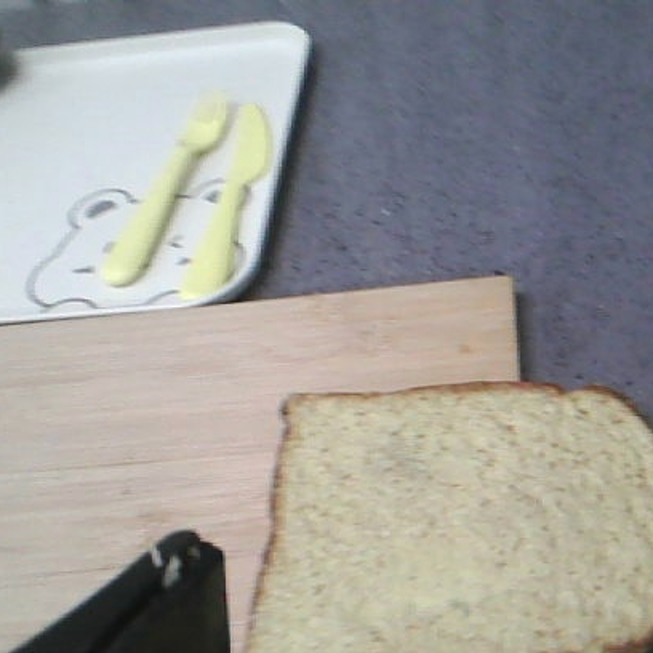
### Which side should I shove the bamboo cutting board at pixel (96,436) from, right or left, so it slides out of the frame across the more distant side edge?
left

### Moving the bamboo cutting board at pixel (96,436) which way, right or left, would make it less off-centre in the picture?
right

